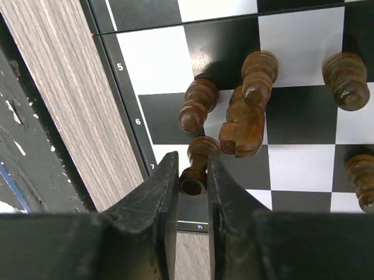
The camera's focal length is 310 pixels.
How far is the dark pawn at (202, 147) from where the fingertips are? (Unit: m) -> Around 0.009 m.
